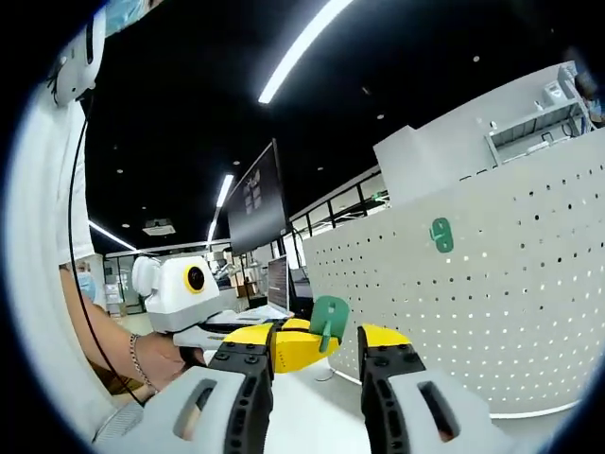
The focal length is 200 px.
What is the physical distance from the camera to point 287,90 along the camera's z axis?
182.4cm

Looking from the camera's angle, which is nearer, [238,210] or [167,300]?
[167,300]

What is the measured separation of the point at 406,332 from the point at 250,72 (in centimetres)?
220.6

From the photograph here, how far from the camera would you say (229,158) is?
2.72m

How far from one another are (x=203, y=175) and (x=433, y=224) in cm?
353.1

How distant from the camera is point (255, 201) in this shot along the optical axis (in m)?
0.80

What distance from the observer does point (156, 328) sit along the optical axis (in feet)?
0.42

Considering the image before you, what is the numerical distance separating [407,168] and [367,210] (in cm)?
152.6

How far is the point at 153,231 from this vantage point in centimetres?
412.3

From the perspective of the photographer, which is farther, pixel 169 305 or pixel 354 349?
pixel 354 349

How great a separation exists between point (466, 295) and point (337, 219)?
4474 mm

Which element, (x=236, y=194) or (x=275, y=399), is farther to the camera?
(x=236, y=194)

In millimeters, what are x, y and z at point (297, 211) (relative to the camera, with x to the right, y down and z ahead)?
(-442, -582, 5432)

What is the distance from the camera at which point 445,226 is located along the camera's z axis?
0.21 metres

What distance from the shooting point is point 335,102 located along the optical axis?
2.12 m

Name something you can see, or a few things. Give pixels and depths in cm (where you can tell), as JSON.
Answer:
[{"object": "bracelet", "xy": [137, 366]}, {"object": "dark monitor", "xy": [257, 203], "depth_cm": 78.6}]

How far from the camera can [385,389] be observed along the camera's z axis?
53mm

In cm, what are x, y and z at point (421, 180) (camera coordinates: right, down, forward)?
(145.4, -71.1, 236.6)
